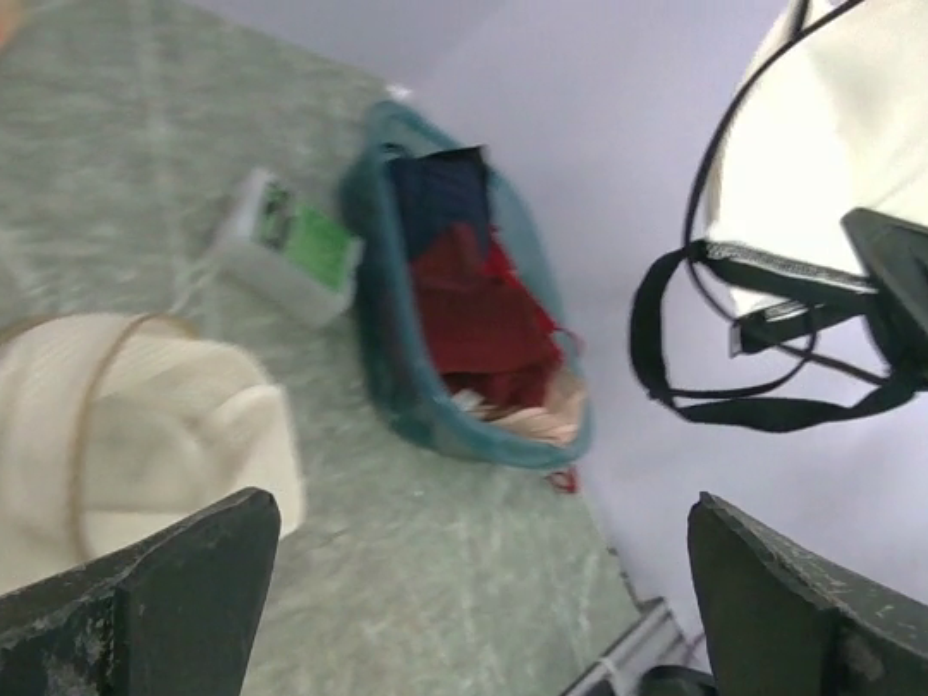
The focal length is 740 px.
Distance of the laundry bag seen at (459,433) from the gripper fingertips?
430 mm
